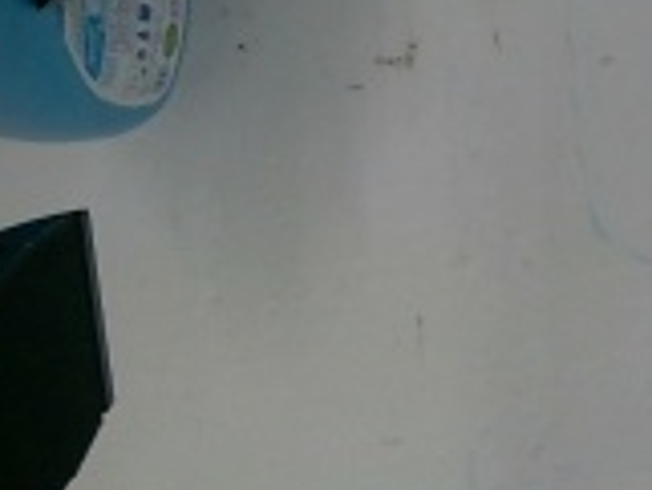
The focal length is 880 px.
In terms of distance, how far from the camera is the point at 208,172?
311 millimetres

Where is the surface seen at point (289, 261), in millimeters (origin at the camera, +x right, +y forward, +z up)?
(-12, 313, -5)

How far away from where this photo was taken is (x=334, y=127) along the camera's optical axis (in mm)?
306

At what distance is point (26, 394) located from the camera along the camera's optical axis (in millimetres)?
86

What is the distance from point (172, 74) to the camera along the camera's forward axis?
10.69 inches

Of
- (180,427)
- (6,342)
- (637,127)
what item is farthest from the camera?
(180,427)

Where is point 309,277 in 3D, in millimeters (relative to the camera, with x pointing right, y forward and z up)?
(-5, 313, -11)

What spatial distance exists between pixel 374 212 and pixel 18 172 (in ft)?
0.409

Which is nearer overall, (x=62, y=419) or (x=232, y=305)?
(x=62, y=419)

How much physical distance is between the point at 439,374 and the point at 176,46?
144mm

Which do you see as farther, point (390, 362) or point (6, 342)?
point (390, 362)

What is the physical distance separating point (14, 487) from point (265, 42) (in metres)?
0.239

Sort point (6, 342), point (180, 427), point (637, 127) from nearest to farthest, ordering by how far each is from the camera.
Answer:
1. point (6, 342)
2. point (637, 127)
3. point (180, 427)

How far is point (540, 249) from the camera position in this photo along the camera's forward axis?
307 millimetres

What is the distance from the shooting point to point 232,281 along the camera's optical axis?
12.42 inches

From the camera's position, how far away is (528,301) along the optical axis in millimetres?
309

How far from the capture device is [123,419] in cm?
32.4

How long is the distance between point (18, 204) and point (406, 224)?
0.445 feet

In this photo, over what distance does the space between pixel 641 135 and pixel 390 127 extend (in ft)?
0.290

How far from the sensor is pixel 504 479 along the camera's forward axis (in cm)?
31.8

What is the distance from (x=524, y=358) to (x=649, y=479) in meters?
0.064

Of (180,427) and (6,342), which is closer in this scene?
(6,342)

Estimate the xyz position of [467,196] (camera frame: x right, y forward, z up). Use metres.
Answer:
(0.050, 0.306, 0.017)
